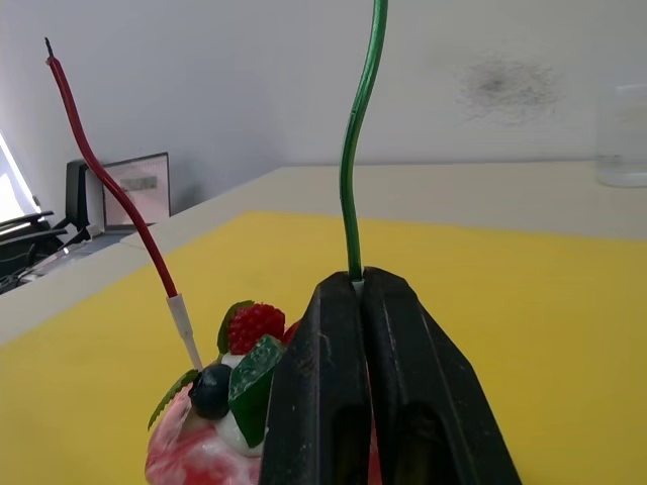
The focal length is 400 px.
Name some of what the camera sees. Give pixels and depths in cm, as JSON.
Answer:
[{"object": "green candle", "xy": [349, 152], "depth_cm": 10.4}]

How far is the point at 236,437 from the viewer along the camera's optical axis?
0.351 feet

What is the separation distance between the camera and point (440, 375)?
0.205 ft

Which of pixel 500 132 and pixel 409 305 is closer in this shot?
pixel 409 305

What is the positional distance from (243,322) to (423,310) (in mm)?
69

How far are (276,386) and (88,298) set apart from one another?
1.475 feet

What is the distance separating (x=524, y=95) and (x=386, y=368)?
0.600 meters

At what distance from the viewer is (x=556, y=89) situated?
524 mm

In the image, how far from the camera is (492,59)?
55.2 centimetres

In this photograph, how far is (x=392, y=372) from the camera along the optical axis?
0.206 feet

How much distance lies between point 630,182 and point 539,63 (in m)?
0.214

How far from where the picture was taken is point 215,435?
0.112 metres

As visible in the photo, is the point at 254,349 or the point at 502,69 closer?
the point at 254,349

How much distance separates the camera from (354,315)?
0.074 m

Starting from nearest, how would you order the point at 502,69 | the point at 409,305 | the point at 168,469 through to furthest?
the point at 409,305 → the point at 168,469 → the point at 502,69

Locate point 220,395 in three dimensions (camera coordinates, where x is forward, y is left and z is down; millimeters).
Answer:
(113, 29, 44)

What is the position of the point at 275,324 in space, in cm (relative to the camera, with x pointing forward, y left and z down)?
(12.8, 1.6, 2.7)

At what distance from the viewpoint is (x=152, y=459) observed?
0.395 ft
